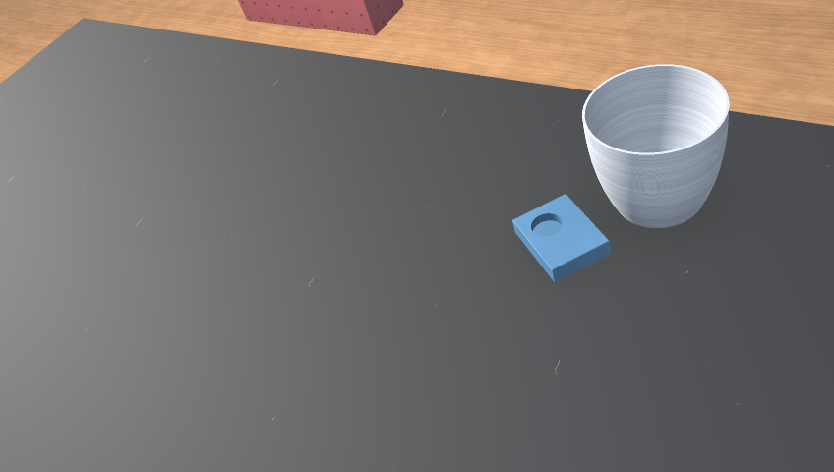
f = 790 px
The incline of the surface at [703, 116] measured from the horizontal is 83°.
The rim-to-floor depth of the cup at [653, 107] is 3.3 inches.
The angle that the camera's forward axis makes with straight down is 46°.
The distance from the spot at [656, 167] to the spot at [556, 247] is 3.7 inches.
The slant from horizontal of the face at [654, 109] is 82°.
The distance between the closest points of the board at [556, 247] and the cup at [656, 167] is 0.8 inches.
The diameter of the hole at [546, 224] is 0.9 inches.
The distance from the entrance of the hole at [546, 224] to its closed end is 0.3 inches.
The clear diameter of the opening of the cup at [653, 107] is 3.6 inches.
